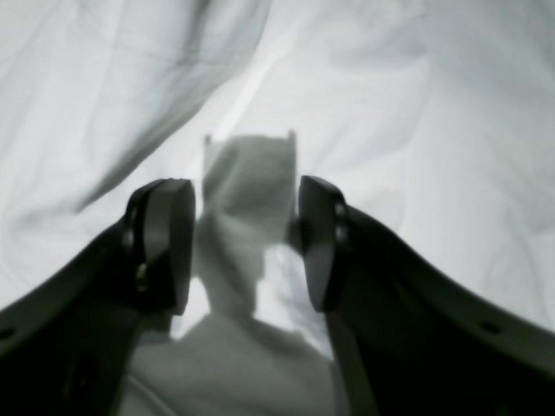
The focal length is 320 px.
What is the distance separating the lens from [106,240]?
0.265 ft

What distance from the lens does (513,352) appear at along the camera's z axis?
1.95 inches

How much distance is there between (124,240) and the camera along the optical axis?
0.258 feet

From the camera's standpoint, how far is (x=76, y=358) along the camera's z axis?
6.0 centimetres

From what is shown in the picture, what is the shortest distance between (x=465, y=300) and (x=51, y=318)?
77 millimetres

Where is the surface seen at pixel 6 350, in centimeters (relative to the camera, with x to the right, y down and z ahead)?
(-4.2, 2.2, 4.5)

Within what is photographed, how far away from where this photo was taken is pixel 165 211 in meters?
0.08

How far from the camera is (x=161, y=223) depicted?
0.08 metres

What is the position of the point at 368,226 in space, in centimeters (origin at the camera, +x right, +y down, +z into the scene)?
(2.4, 0.5, 8.7)

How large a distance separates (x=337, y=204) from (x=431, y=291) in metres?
0.03

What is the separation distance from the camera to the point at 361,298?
8.3 cm

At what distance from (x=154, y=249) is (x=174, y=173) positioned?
7.0 cm

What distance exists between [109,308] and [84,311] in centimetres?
1.0

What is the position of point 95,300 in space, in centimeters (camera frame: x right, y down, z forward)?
(-4.0, 2.0, 6.6)

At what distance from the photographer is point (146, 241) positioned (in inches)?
3.09

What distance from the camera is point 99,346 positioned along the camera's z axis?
6.8 cm
